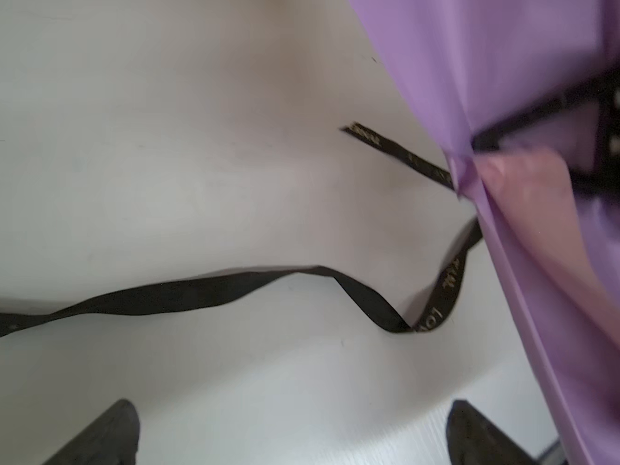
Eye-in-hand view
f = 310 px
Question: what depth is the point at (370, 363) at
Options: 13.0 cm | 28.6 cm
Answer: 28.6 cm

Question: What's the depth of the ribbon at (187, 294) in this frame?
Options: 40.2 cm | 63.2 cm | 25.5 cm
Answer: 25.5 cm

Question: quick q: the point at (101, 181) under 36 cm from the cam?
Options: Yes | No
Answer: Yes

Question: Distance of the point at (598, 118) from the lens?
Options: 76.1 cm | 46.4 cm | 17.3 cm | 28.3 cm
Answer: 17.3 cm

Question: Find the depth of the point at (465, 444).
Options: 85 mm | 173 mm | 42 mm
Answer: 85 mm

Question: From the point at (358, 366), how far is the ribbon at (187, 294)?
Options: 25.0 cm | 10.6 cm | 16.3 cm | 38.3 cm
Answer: 16.3 cm

